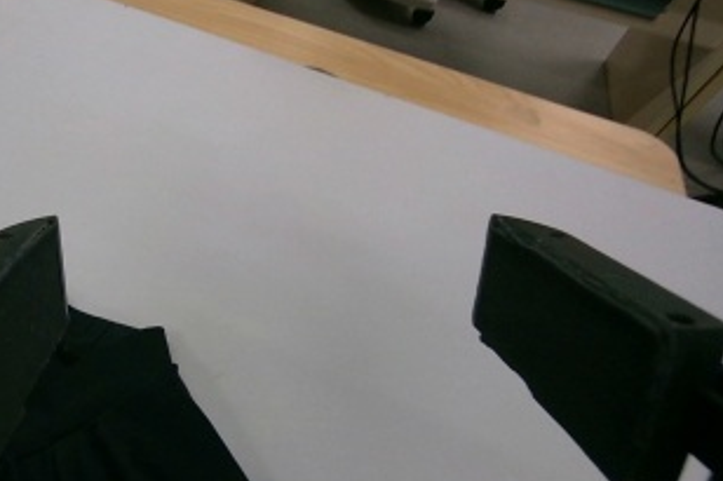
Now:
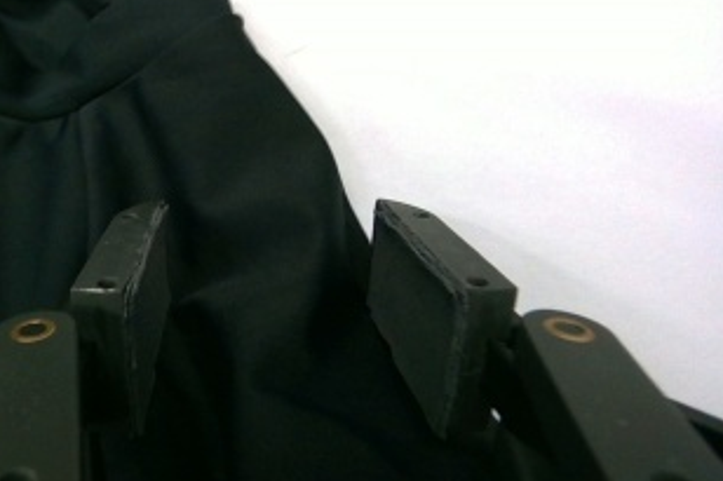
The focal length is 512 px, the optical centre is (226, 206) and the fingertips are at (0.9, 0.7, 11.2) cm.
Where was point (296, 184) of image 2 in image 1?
out of view
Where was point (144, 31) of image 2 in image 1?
[105, 383]
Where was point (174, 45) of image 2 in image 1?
[126, 395]
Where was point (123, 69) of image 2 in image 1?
[87, 413]
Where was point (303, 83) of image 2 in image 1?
[228, 403]
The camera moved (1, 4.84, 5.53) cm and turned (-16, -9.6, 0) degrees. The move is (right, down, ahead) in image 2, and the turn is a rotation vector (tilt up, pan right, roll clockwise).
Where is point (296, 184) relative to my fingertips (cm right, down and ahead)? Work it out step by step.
In image 1: out of view, so can't triangulate
Depth by eye ≈ 10.5 cm
Right of the camera = (x - centre x) * depth / focal length = (296 - 226) * 10.5 / 512 = 1.4 cm
Down from the camera = (y - centre y) * depth / focal length = (184 - 206) * 10.5 / 512 = -0.5 cm
Offset = (right, down, depth) - fingertips = (1.4, -0.5, 10.5) - (0.9, 0.7, 11.2) = (0.5, -1.2, -0.7) cm
Between the fingers? maybe
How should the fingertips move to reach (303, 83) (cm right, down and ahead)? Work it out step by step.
In image 1: (228, 403)
Lens distortion: small
Without the rotation = (228, 403) rotated by (16, 9.6, 0) degrees = (312, 253)
Shift in y = 253 - 83 = 170 px
Pixels from centre = 253 - 206 = 47 px
Depth = (focal length * move down - pixels from centre * move ahead) / shift = (512 * 4.84 - 47 * 5.53) / 170 = (2478.08 - 259.91) / 170 = 2218.17 / 170 = 13.0 cm
Right of the camera = (x - centre x) * depth / focal length = (303 - 226) * 13.0 / 512 = 2.0 cm
Down from the camera = (y - centre y) * depth / focal length = (83 - 206) * 13.0 / 512 = -3.1 cm
Offset = (right, down, depth) - fingertips = (2.0, -3.1, 13.0) - (0.9, 0.7, 11.2) = (1.1, -3.8, 1.8) cm
Between the fingers? no
